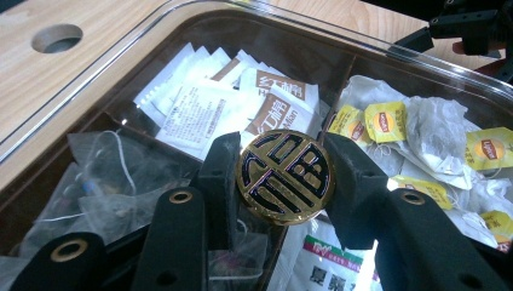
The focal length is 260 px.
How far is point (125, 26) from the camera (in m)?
0.29
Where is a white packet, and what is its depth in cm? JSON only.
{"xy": [259, 80], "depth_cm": 20.9}
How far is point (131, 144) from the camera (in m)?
0.15
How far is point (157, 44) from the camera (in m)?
0.19
